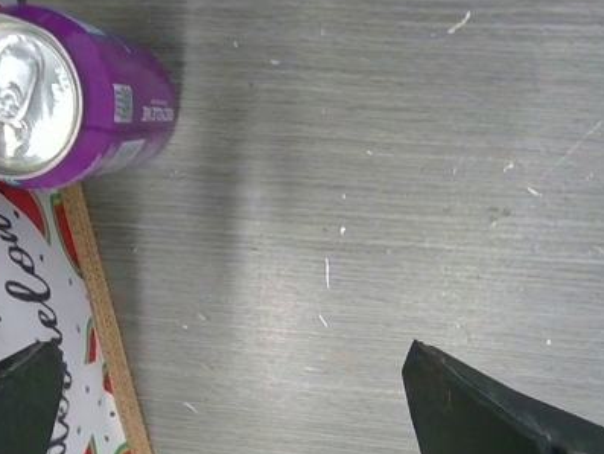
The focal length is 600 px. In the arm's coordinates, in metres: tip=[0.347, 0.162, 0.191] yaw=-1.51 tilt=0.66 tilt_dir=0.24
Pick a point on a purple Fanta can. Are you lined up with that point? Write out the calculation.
Purple Fanta can: at (50, 102)
Spot straight below the gripper: (281, 245)
Gap right in the image ≈ -0.071 m
Gap up in the image ≈ 0.065 m
Image right, in the arm's axes = (cos(yaw), sin(yaw)) = (cos(-1.51), sin(-1.51)) = (0.061, -0.998)
Image up, in the arm's axes = (-sin(yaw), cos(yaw)) = (0.998, 0.061)
Move = gap right × image right + gap up × image up = -0.071 × (0.061, -0.998) + 0.065 × (0.998, 0.061) = (0.061, 0.075) m
Target = tip + move = (0.347, 0.162) + (0.061, 0.075) = (0.408, 0.237) m
Length of the move = √(0.061² + 0.075²) = 0.097 m
Lined up (within 0.02 m)? 0.097 ≥ 0.02, so no
